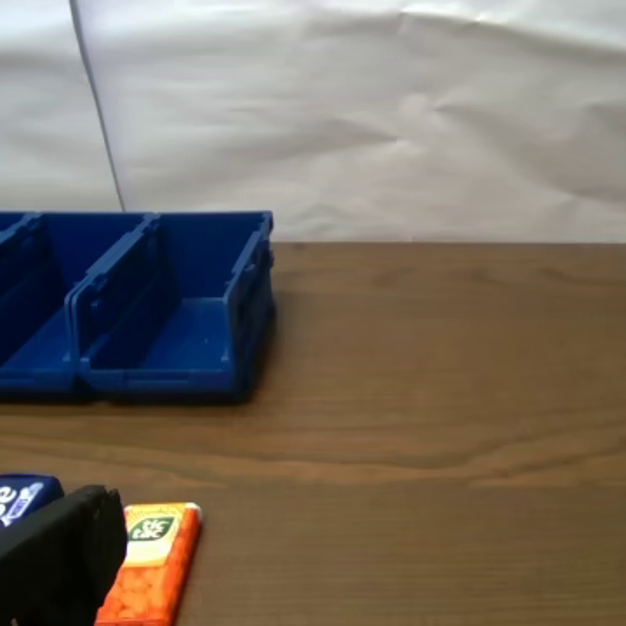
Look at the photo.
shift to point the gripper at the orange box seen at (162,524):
left 114 mm, down 143 mm
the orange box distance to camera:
273 mm
